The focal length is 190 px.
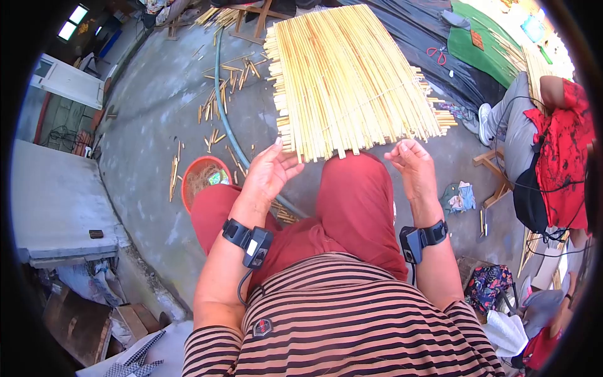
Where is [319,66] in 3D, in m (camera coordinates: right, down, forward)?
(0.035, -0.322, 0.438)

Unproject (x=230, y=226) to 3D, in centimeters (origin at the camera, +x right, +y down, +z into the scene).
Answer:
(-12.6, 6.3, 30.1)

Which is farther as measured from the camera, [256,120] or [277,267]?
[256,120]

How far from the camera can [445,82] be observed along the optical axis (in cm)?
67.9

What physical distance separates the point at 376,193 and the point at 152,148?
1.238 meters

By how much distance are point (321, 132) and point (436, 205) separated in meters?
0.262

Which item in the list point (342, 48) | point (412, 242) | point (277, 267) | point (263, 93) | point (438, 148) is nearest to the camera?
point (412, 242)

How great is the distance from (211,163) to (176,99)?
0.609m

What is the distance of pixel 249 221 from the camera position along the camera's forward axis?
31.4 centimetres

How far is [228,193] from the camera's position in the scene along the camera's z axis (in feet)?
1.194

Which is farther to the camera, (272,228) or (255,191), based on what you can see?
(272,228)

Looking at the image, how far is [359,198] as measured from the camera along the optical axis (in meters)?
0.344

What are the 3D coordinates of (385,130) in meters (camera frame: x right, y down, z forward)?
(0.173, -0.126, 0.383)

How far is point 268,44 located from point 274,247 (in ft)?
2.106

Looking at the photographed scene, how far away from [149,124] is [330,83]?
48.60 inches

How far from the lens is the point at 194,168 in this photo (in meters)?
0.727

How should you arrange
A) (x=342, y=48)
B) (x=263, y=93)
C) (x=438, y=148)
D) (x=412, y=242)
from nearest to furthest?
(x=412, y=242)
(x=342, y=48)
(x=438, y=148)
(x=263, y=93)

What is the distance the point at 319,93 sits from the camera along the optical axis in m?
0.413

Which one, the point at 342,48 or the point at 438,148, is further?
the point at 438,148

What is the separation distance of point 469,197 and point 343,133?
2.206 feet

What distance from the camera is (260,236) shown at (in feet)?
0.934

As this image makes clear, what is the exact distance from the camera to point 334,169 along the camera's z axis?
0.367 m

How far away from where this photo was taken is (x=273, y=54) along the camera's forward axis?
0.492 meters
